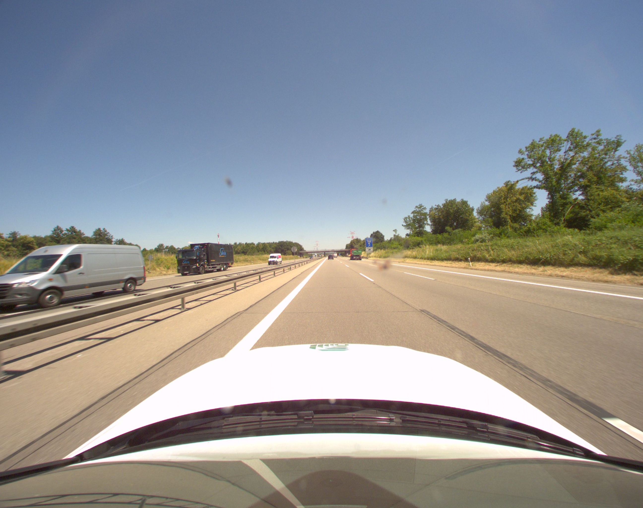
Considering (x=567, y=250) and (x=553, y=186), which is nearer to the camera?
(x=567, y=250)

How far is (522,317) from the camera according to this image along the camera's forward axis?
5.58 metres

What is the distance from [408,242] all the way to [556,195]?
1121 inches

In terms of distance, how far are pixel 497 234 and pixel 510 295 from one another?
3232 cm

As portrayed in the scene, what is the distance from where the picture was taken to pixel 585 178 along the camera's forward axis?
1386 inches

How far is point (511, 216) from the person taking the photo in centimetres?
4931

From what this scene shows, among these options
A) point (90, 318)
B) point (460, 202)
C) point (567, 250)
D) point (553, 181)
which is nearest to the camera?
point (90, 318)

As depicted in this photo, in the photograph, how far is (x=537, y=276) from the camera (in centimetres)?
1547

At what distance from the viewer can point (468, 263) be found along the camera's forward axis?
999 inches

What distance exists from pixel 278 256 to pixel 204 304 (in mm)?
49482

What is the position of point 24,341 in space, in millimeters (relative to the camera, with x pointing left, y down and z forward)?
(3977, 1165, 3176)

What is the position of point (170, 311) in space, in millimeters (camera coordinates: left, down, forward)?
(4553, 1689, 7018)

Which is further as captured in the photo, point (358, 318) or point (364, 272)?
point (364, 272)

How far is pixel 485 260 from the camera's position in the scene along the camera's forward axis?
24353mm

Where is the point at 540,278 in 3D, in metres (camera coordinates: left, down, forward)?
(-12.74, 1.52, 14.30)

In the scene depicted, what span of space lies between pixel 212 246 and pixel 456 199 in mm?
69853

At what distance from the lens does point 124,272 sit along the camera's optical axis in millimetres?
12898

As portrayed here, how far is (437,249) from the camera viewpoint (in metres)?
39.2

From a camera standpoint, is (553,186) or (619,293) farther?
(553,186)

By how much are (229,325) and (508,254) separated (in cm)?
2488

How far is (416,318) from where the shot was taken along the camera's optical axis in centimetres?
564

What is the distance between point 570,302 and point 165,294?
11.3 metres

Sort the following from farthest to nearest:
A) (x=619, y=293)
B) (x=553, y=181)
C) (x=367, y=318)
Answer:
(x=553, y=181)
(x=619, y=293)
(x=367, y=318)
